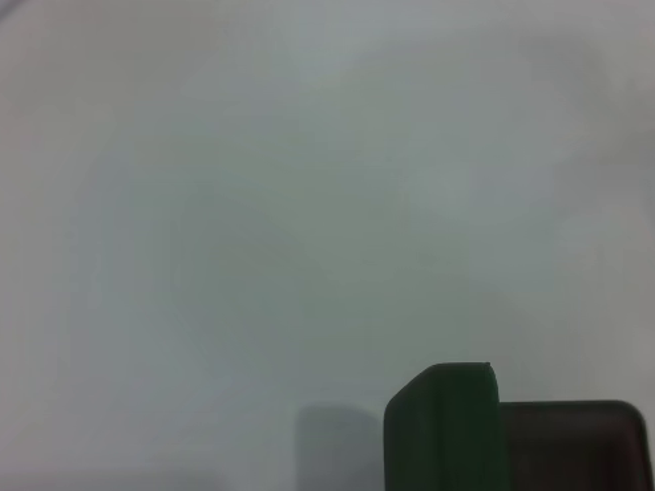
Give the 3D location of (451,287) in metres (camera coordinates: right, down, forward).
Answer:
(0.048, 0.016, 0.316)

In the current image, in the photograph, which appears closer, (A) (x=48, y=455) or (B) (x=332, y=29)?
(A) (x=48, y=455)

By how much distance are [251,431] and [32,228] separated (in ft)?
0.41

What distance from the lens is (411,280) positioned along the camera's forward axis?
0.32 metres

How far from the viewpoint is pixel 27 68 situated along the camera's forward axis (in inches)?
14.01

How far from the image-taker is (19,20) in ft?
1.20

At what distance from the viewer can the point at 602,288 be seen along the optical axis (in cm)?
31.4

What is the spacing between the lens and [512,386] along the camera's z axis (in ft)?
0.99

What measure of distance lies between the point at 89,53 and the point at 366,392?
7.57 inches

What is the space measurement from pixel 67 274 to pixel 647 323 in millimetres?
224

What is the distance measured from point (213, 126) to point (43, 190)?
0.08 metres

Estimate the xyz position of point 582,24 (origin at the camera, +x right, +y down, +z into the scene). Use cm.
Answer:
(10.9, -9.4, 35.8)

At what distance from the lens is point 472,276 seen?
1.041 feet

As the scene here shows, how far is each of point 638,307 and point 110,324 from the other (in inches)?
7.90

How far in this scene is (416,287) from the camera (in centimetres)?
31.6

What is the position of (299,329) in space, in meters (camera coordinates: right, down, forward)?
(-0.011, 0.033, 0.310)

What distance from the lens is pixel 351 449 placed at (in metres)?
0.29

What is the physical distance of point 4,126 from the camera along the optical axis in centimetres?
34.5

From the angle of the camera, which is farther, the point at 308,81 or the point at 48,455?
the point at 308,81

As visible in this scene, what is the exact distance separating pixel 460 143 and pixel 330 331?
0.10 metres
